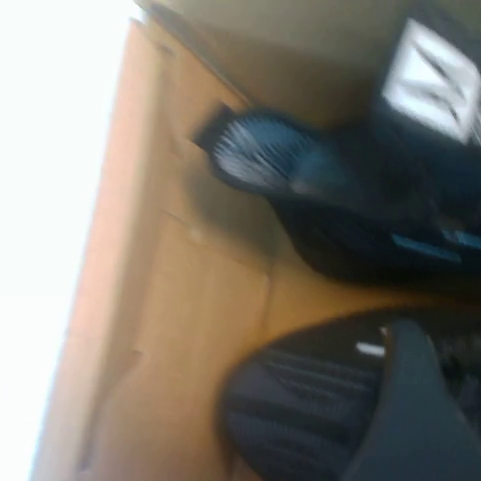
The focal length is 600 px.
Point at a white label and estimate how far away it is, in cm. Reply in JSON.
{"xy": [432, 84], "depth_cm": 19.8}
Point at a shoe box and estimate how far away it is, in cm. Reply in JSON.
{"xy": [193, 278], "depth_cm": 29.0}
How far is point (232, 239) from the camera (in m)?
0.31
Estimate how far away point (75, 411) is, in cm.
24.0
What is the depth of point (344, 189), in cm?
24.9
